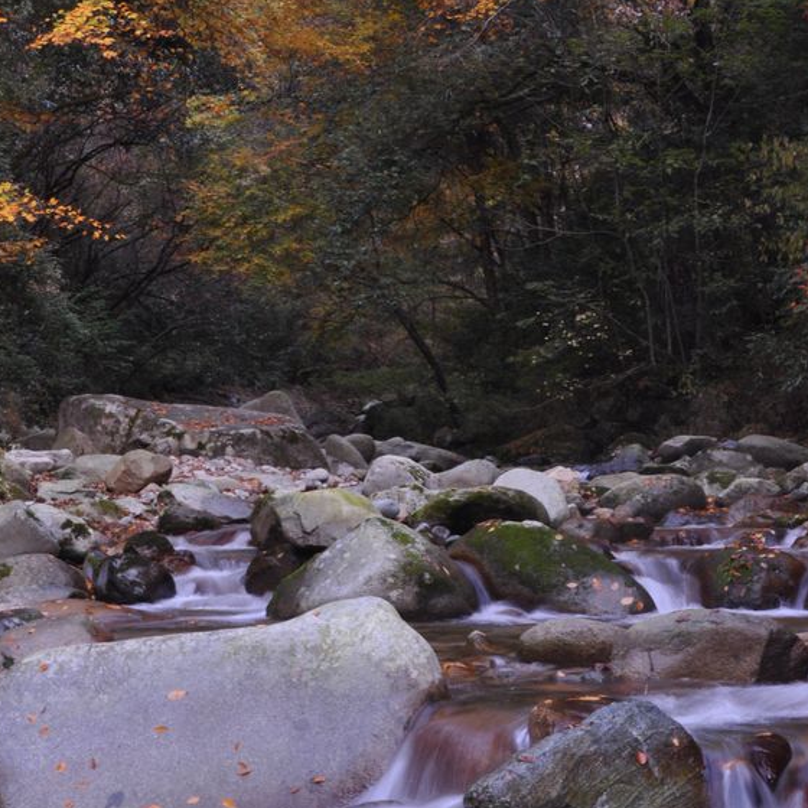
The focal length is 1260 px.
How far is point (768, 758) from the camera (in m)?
4.91
